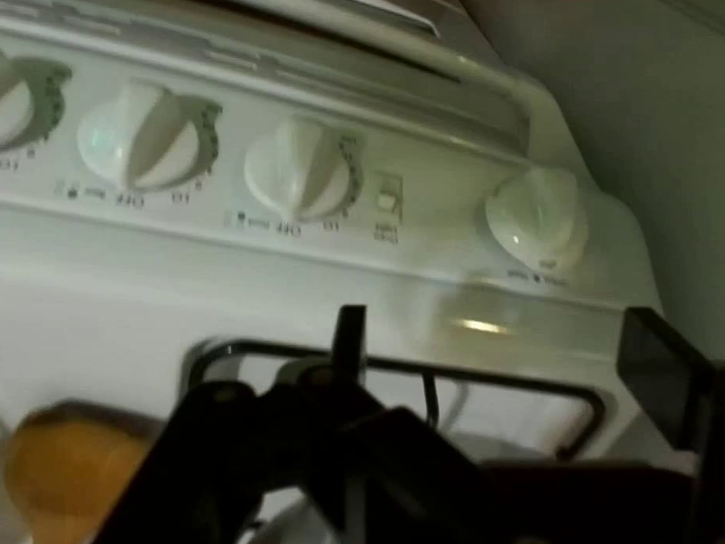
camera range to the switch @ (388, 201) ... 29.7 cm
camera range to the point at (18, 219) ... 24.2 cm
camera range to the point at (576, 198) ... 29.6 cm
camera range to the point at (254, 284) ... 25.6 cm
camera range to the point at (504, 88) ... 35.3 cm
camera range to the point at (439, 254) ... 29.0 cm
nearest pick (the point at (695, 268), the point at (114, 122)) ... the point at (114, 122)
